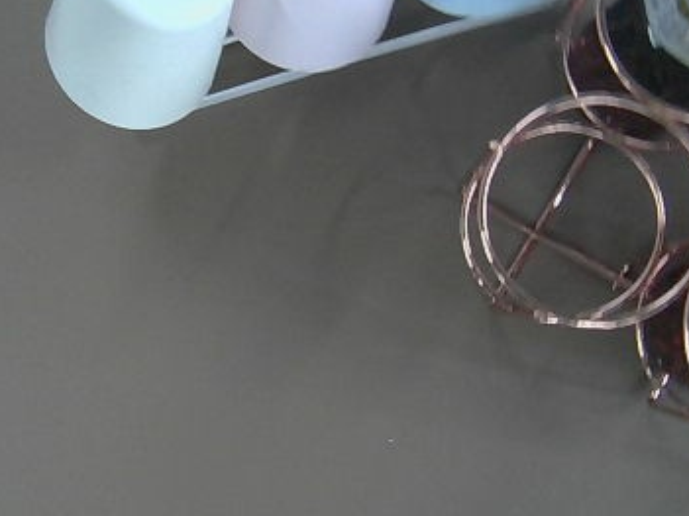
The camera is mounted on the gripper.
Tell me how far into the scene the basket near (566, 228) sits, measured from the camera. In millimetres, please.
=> 439 millimetres
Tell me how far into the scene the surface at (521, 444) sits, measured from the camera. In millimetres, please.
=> 432 millimetres
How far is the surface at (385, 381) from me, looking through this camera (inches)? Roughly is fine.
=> 17 inches
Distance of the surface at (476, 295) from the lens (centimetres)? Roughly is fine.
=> 44 centimetres
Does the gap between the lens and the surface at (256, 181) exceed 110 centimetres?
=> nope
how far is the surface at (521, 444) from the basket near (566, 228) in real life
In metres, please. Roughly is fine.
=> 0.10 metres
